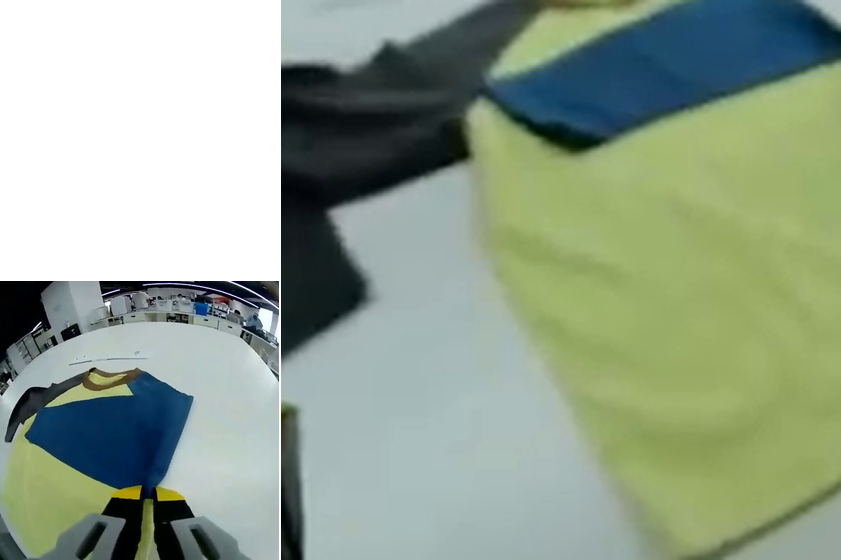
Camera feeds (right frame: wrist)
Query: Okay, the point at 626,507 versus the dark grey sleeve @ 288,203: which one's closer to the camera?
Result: the point at 626,507
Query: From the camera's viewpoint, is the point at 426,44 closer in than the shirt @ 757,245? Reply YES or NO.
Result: NO
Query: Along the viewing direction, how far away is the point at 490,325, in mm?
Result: approx. 263 mm
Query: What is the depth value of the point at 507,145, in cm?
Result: approx. 33.0 cm
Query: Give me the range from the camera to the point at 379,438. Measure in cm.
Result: approx. 22.8 cm
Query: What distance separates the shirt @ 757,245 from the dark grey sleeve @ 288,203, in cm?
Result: approx. 24.6 cm
